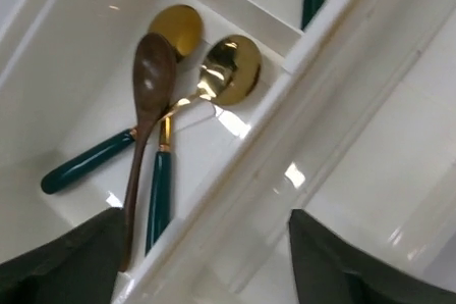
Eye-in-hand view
Input: As seen from the wrist camera, should the brown spoon at pixel (153, 78) be pushed left or right so that it lines up with the gripper?
Output: right
Input: To place the tray at pixel (8, 108) at the brown spoon at pixel (153, 78), which direction across the image would it travel, left or right?
Output: right
